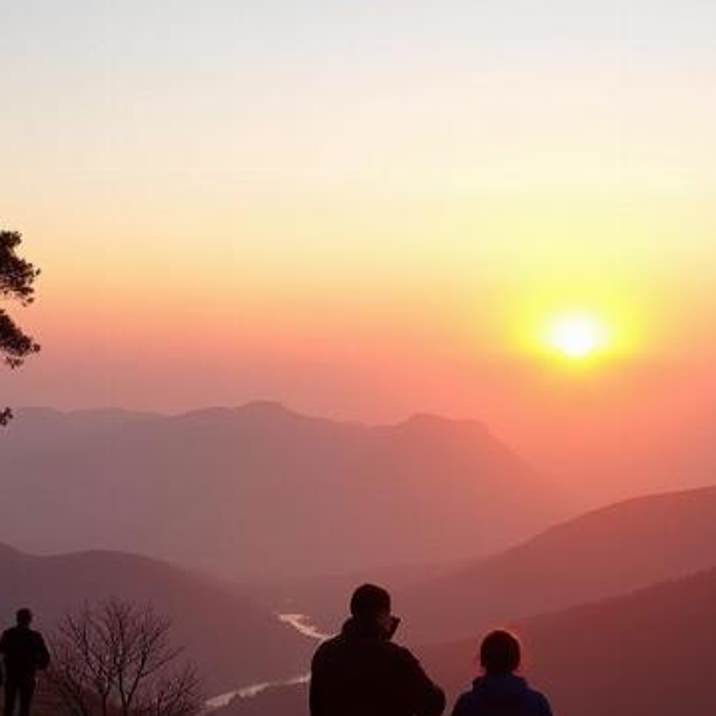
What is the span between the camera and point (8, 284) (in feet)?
68.5

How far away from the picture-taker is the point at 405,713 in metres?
6.08

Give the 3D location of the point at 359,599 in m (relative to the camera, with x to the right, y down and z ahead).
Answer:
(0.01, 1.15, 6.13)

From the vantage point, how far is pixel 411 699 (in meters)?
6.07

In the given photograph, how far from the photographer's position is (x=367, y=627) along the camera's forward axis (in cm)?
609

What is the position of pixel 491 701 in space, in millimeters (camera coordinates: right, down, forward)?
(609, 1565, 5838)

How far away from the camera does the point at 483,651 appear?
5825 mm

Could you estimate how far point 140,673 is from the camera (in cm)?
2447

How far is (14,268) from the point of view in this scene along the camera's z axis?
20.9 metres

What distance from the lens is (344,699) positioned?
20.0 feet

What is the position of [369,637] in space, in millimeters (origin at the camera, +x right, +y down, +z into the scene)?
(57, 1321, 6083)

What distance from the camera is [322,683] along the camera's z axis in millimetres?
6134
